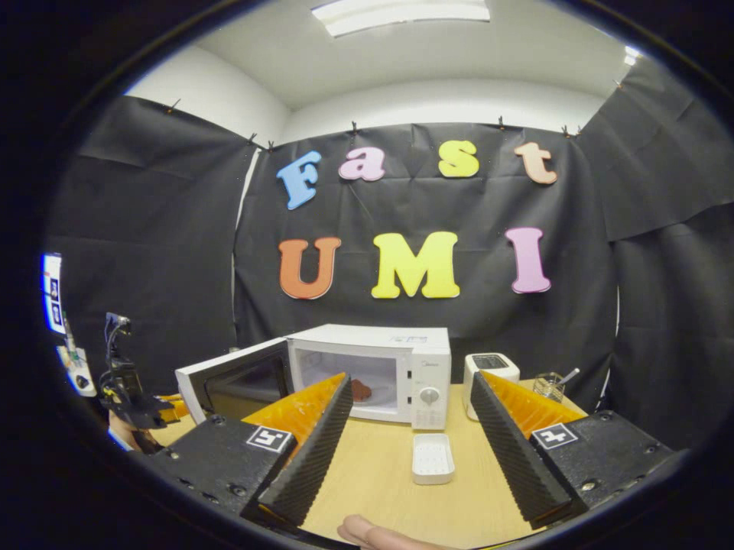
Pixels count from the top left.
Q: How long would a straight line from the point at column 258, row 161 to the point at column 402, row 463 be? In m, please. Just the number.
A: 1.696
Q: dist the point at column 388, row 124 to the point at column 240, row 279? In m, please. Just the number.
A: 1.284
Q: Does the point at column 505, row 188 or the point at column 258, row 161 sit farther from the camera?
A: point at column 258, row 161
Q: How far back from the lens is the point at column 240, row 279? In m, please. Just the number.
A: 1.167
